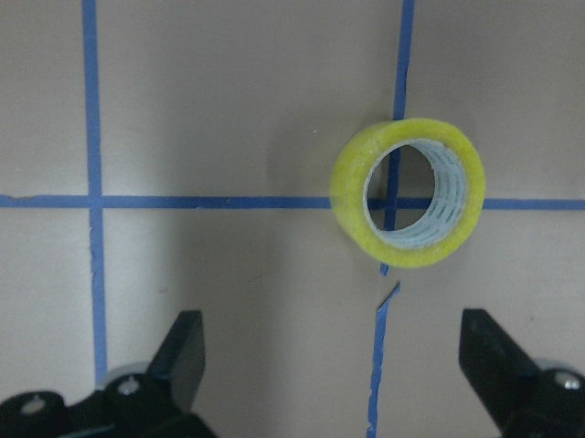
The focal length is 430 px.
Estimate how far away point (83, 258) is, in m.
0.335
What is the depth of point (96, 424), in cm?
9.4
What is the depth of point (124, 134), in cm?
32.3
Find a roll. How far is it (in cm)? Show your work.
Pixel: (417, 245)
Opposite edges: (407, 119), (407, 266)
Size in the image = 266 - 119 = 147 px
Physical size ~ 10.8 cm
Distance = focal length * physical size / size in the image = 430 * 10.8 / 147 = 31.6 cm
